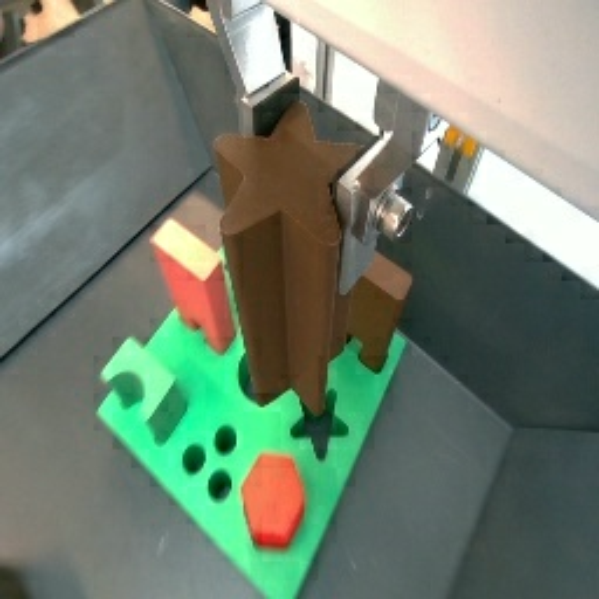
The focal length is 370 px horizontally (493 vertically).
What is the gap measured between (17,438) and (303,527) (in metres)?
0.323

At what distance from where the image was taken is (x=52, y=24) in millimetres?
1601

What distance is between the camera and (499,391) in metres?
0.395

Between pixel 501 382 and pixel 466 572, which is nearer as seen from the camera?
pixel 466 572

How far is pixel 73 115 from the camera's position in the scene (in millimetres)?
472

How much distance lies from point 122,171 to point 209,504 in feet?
1.198

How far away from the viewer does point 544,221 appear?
410 mm

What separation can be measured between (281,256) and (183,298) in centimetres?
25.9

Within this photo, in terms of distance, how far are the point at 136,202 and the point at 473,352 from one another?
1.509ft

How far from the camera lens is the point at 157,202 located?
0.534 m

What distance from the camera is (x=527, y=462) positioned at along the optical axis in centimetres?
36.8

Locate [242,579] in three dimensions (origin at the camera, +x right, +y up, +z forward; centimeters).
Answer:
(-4.8, -19.9, 34.3)

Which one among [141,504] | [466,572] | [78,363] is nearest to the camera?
[466,572]

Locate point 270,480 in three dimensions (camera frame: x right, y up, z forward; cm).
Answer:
(-1.7, -10.6, 28.2)

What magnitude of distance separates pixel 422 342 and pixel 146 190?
40.9 cm

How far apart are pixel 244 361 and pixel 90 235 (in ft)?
0.862

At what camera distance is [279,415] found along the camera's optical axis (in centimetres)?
35.8

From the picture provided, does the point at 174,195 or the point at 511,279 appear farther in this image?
the point at 174,195

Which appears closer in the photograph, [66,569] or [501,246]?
[501,246]

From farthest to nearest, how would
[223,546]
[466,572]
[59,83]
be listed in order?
1. [59,83]
2. [466,572]
3. [223,546]

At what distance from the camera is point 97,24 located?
48.5 cm

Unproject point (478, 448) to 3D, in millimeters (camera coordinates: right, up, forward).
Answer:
(203, -122, 396)

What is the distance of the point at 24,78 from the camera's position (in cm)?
44.3
